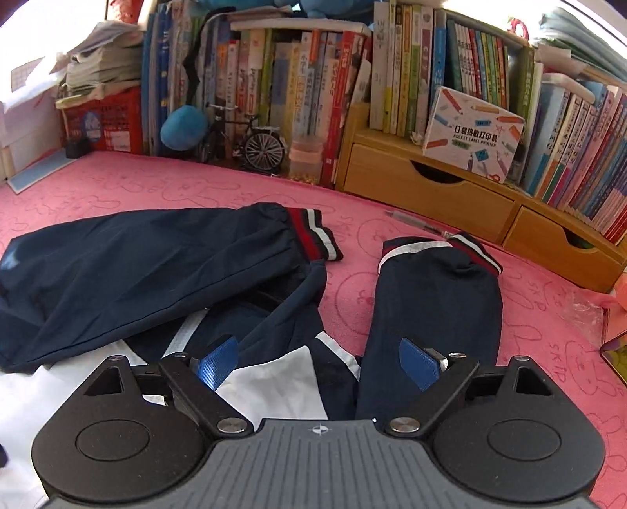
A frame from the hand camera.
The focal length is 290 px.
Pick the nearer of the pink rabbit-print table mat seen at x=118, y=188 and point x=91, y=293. point x=91, y=293
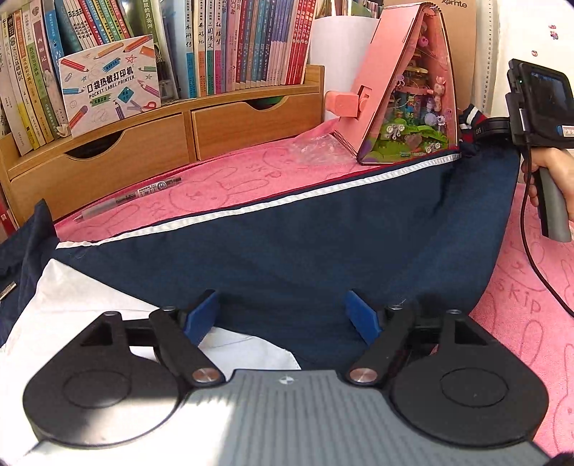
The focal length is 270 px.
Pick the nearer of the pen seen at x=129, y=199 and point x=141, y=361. point x=141, y=361
